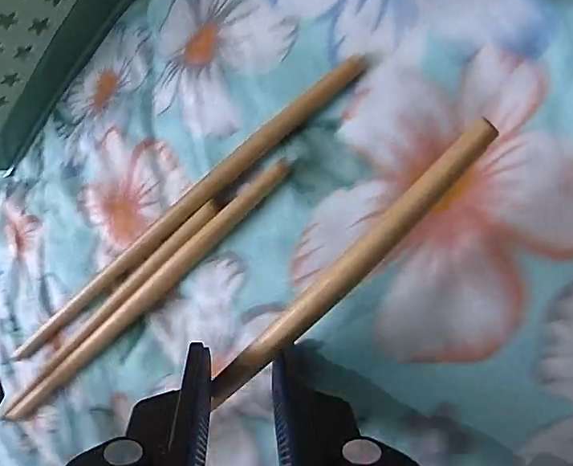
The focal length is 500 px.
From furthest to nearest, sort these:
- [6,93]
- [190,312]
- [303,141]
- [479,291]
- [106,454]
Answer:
[6,93] > [190,312] > [303,141] > [479,291] > [106,454]

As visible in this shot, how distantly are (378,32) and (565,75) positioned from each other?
0.147 ft

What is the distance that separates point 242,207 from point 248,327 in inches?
1.30

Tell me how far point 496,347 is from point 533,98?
50mm

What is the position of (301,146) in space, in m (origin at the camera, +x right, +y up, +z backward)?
(0.004, 0.022, -0.125)

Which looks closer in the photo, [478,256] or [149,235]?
[478,256]

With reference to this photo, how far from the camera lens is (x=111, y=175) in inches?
7.17

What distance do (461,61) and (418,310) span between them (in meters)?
0.054

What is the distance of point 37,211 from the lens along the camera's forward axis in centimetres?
22.2

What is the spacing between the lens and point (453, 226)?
9.9 cm

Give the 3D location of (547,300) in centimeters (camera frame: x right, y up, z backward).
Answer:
(5.1, -1.3, -8.6)

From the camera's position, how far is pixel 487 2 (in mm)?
88

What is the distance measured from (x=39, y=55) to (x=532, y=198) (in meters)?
0.213

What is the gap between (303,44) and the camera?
0.399 feet

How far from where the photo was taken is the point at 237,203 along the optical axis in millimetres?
134

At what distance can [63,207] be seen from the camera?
0.675ft

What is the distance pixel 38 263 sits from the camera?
0.223 metres

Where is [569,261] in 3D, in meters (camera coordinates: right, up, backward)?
(0.054, -0.005, -0.083)

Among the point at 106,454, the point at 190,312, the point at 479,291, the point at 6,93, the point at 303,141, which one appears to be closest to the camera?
the point at 106,454

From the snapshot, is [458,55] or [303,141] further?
[303,141]

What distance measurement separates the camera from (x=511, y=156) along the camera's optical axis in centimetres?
9.0

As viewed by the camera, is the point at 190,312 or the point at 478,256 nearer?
the point at 478,256

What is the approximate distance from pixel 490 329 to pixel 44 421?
0.225 metres
